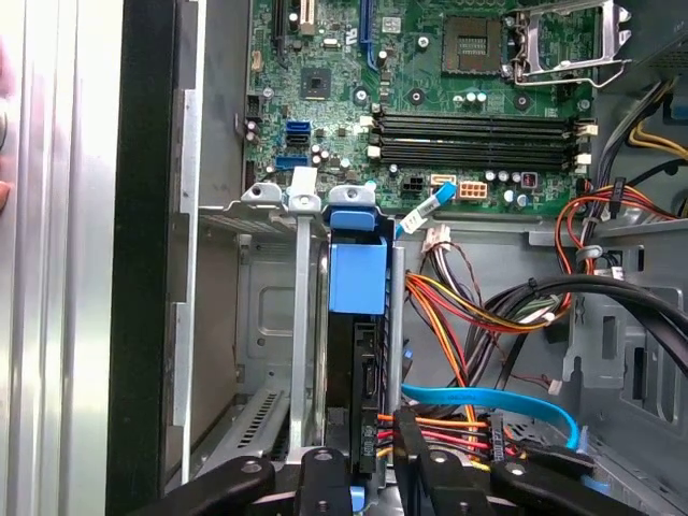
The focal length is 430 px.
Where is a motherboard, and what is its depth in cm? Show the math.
Location: (392, 96)
Endpoints: (247, 104), (590, 108)
Apparent size = sqrt((590 - 247)**2 + (108 - 104)**2) = 343 px
Physical size ~ 24.0 cm
Distance from the camera = focal length * physical size / apparent size = 430 * 24.0 / 343 = 30.1 cm
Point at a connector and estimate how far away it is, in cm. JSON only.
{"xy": [471, 190], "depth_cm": 28.9}
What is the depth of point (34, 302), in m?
0.32
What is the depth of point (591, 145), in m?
0.30
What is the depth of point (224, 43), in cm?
25.5
